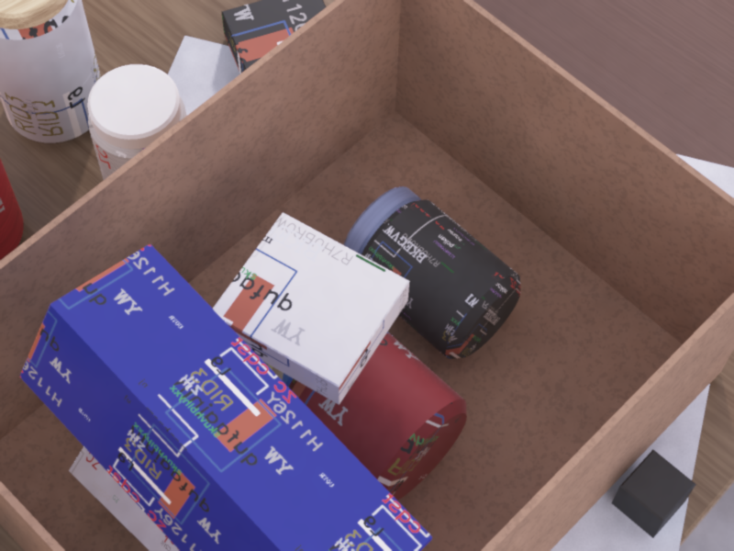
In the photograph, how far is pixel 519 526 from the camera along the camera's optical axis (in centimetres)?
71.1

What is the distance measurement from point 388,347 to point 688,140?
25.81 inches

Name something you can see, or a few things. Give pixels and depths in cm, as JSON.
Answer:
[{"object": "jar", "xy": [438, 271], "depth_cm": 88.2}, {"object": "box", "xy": [312, 307], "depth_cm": 79.2}]

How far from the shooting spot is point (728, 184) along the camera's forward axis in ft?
3.28

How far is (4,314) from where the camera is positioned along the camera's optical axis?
2.628 ft

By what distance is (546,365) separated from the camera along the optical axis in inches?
36.53

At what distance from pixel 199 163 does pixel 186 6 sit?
0.26 meters

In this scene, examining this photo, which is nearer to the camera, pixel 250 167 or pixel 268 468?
pixel 268 468

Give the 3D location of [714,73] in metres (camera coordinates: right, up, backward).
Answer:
(0.321, 0.186, -1.303)

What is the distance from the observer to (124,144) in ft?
2.94

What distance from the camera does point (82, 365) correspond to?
691mm

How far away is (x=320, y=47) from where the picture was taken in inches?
34.46

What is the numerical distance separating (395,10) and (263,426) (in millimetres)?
342

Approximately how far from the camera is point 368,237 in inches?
35.60

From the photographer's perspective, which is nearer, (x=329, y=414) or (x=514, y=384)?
(x=329, y=414)

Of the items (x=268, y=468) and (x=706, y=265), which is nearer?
(x=268, y=468)

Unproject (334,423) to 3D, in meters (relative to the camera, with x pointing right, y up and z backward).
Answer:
(-0.019, -0.087, -0.830)

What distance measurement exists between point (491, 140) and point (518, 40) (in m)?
0.11
